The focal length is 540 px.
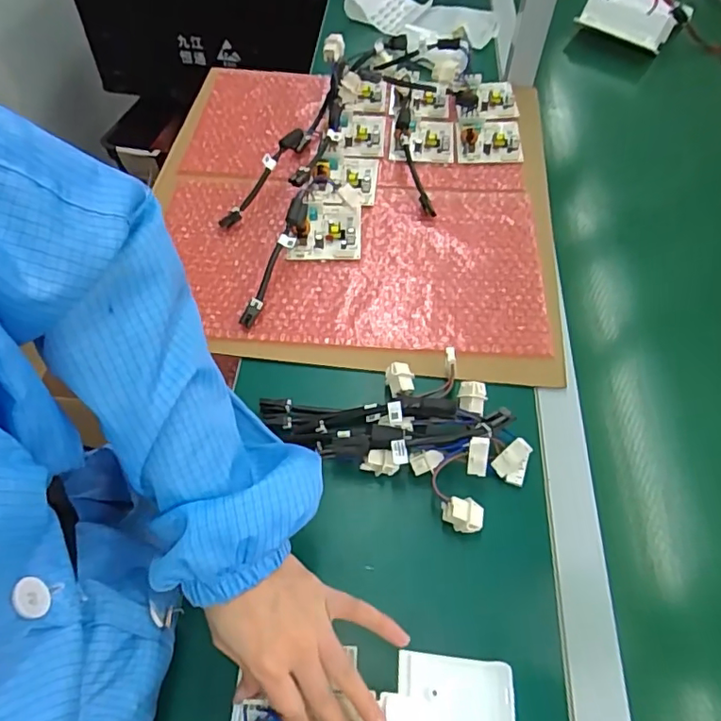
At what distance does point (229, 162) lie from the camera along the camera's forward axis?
716 mm

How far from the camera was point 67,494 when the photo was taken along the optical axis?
1.217ft

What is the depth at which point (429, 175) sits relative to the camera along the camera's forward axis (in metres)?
0.719

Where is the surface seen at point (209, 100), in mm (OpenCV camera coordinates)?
(-221, -379, 794)

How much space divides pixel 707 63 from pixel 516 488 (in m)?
0.998

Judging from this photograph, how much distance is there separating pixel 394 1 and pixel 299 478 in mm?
989

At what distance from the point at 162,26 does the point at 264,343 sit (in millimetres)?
1054

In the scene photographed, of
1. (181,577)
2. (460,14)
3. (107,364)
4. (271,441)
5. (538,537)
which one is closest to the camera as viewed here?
(107,364)

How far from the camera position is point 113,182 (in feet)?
0.912

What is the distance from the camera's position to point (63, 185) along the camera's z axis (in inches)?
9.52

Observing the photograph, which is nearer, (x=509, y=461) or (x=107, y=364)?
(x=107, y=364)

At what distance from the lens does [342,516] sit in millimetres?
467

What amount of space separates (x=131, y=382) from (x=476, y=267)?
43.8cm

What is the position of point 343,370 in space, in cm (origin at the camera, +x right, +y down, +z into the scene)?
(-1.8, 1.0, 55.2)

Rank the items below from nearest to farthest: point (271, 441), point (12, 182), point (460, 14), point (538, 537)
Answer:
1. point (12, 182)
2. point (271, 441)
3. point (538, 537)
4. point (460, 14)

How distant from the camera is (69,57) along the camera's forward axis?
1298mm

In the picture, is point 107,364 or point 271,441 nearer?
point 107,364

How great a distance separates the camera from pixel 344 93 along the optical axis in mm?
675

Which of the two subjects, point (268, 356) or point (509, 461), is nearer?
point (509, 461)

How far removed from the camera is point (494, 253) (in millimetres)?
634

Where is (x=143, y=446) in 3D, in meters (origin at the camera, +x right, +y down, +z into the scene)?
(-0.118, 0.047, 0.297)

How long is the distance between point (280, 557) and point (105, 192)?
232 mm

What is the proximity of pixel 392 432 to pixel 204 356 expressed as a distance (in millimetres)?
201
